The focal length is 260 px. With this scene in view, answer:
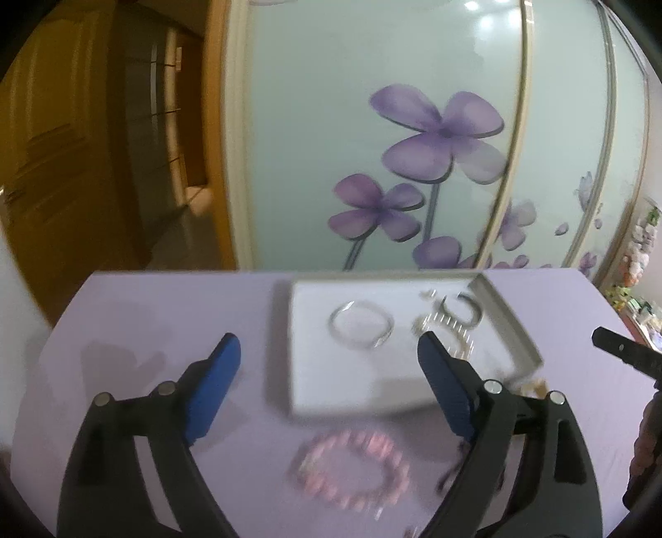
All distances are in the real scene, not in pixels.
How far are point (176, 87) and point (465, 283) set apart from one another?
2.913 m

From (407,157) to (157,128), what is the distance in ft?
7.150

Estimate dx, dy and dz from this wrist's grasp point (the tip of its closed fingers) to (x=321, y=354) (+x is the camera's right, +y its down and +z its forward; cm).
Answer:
(-0.9, 5.5, 13.1)

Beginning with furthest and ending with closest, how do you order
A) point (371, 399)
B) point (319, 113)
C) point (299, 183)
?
1. point (299, 183)
2. point (319, 113)
3. point (371, 399)

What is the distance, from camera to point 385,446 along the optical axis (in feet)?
0.572

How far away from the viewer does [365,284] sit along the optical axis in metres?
0.348

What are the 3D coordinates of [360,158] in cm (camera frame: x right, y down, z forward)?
(7.7, -28.3, 59.7)

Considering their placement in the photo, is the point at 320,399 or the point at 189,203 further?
the point at 189,203

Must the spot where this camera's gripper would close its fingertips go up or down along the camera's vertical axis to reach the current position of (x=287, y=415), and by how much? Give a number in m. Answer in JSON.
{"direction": "down", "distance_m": 0.099}

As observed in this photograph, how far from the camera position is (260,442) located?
7.03 inches

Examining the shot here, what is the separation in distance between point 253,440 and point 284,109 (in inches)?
24.30

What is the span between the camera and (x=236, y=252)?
69.5 cm

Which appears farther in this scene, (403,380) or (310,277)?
(310,277)

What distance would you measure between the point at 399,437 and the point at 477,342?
16.8 cm

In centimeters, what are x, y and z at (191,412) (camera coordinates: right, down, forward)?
(-4.3, 4.5, 6.2)

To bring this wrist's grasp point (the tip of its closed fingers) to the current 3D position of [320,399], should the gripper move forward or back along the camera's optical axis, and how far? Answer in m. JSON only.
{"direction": "forward", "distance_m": 0.089}

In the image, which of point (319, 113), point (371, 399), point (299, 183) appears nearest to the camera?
point (371, 399)

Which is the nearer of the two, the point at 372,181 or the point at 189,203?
the point at 372,181

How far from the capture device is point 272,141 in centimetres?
54.6

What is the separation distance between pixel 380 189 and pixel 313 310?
461mm

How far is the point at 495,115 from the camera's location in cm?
52.2

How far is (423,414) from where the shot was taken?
0.207 metres

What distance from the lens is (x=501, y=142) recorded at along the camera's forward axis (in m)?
0.575

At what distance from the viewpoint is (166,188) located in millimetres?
1898

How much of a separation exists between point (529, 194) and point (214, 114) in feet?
3.499

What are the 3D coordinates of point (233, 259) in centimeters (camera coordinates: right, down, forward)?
(-28.3, -3.1, 70.4)

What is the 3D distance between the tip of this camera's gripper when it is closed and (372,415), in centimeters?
12.2
